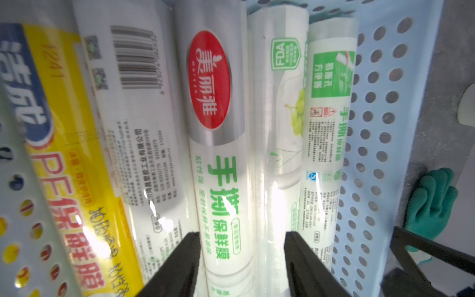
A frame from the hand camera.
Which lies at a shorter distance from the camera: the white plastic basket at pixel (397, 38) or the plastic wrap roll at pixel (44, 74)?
the plastic wrap roll
